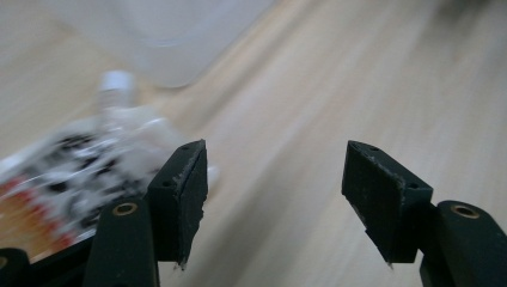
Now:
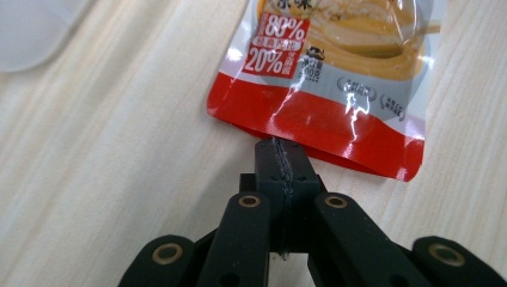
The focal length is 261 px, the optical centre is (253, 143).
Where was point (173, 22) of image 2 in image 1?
[269, 75]
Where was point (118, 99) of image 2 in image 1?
[228, 114]
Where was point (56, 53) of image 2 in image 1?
[193, 80]
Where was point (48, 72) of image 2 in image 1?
[185, 90]
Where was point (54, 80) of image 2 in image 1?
[188, 96]
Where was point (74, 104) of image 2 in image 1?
[199, 112]
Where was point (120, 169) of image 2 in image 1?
[223, 158]
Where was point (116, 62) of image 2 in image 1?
[229, 92]
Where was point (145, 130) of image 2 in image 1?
[243, 136]
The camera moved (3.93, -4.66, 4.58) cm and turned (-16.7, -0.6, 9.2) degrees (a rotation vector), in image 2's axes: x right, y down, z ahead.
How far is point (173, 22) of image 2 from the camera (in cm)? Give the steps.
Same point in image 1: (269, 75)
Lens distortion: small
Without the rotation = (269, 75) rotated by (16.7, 0.6, -9.2) degrees = (255, -18)
Parallax in x = 255 - 173 = 82 px
Pixels from centre = 255 - 253 = 2 px
Depth = (focal length * move right - pixels from centre * move ahead) / parallax = (261 * 3.93 - 2 * 4.58) / 82 = (1025.73 - 9.16) / 82 = 1016.57 / 82 = 12.4 cm
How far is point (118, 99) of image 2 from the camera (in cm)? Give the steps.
Same point in image 1: (228, 114)
Lens distortion: small
Without the rotation = (228, 114) rotated by (16.7, 0.6, -9.2) degrees = (218, 37)
Parallax in x = 218 - 118 = 100 px
Pixels from centre = 218 - 253 = -35 px
Depth = (focal length * move right - pixels from centre * move ahead) / parallax = (261 * 3.93 - (-35) * 4.58) / 100 = (1025.73 - (-160.3)) / 100 = 1186.03 / 100 = 11.9 cm
